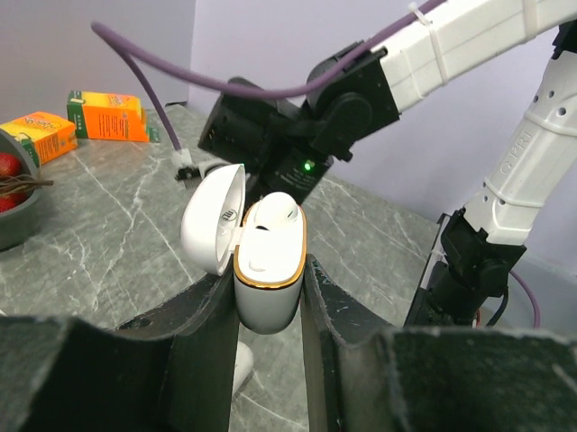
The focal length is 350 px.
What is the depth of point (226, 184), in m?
0.119
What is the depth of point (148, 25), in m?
0.759
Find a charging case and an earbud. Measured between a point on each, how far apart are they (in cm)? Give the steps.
Charging case: pixel (269, 256), depth ~ 11.3 cm
Earbud: pixel (277, 211), depth ~ 12.8 cm
Gap in the image plane ~ 1.5 cm
Depth gap = 12.8 - 11.3 = 1.5 cm
Total distance = sqrt(gap in the image plane**2 + depth gap**2) = sqrt(1.5**2 + 1.5**2) = 2.1 cm
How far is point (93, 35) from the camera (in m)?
0.679
